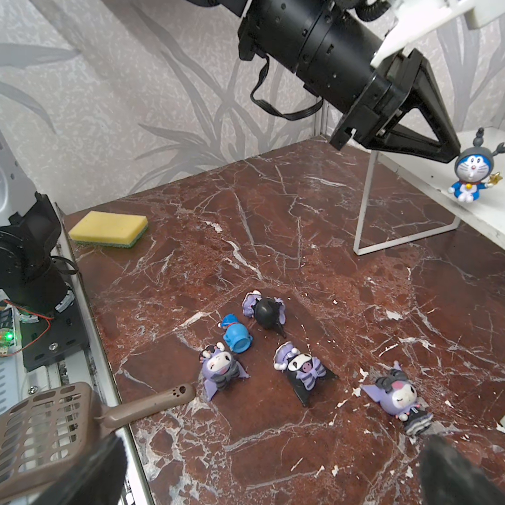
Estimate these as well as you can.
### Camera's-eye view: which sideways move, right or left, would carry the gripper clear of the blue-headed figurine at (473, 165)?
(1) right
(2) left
(2) left

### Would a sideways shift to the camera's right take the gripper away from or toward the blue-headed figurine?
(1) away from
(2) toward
(2) toward

